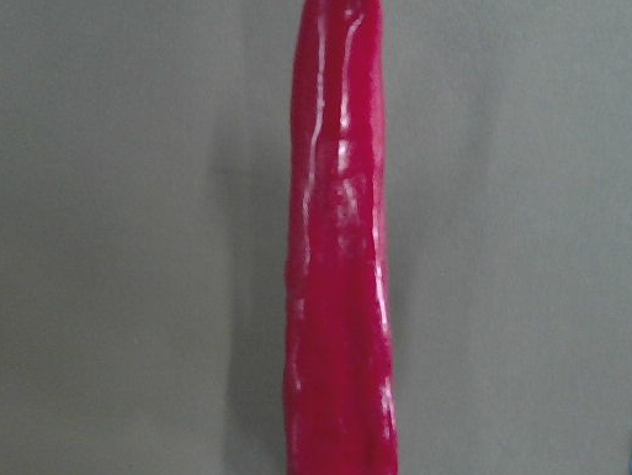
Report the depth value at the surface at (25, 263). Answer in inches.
7.0 inches

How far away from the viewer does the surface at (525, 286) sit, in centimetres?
18.1 centimetres

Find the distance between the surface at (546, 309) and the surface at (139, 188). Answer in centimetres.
13.3 centimetres

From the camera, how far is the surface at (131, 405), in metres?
0.178 metres

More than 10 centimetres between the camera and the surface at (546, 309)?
Yes

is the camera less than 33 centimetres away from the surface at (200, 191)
Yes

